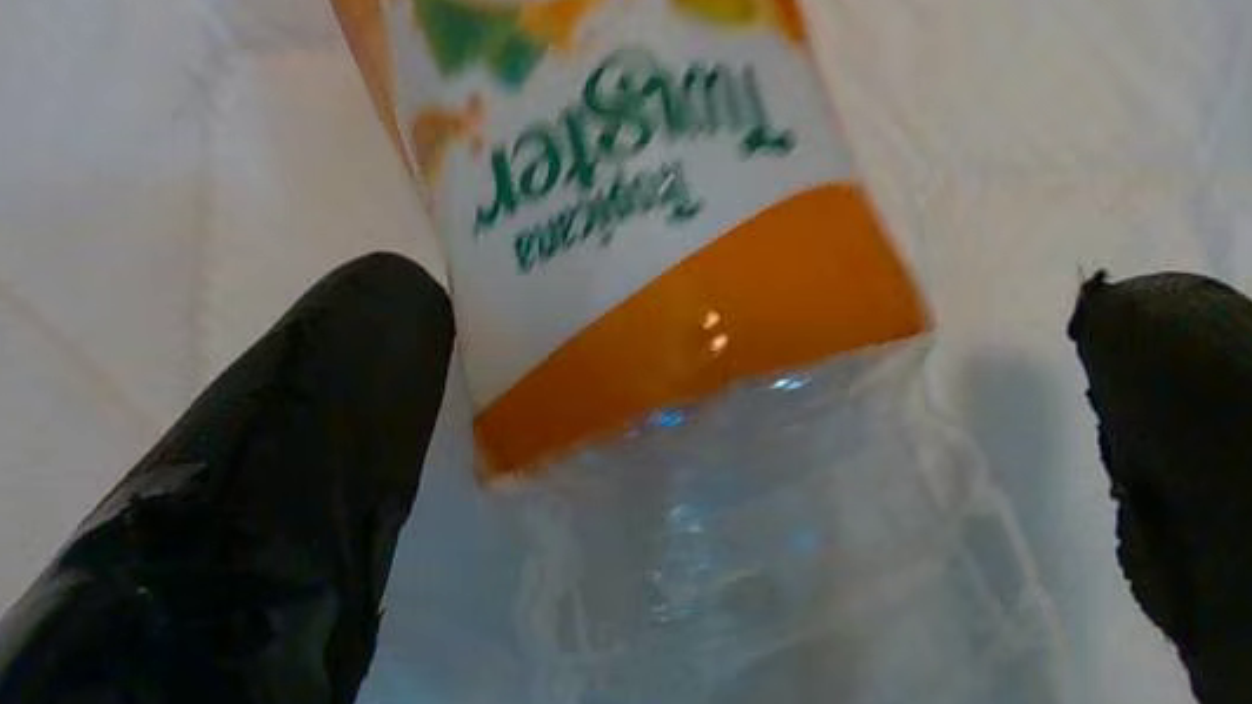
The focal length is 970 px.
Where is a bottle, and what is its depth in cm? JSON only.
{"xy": [784, 601], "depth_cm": 11.8}
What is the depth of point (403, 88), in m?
0.104
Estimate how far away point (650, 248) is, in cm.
9.3
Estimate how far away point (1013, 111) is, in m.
0.170
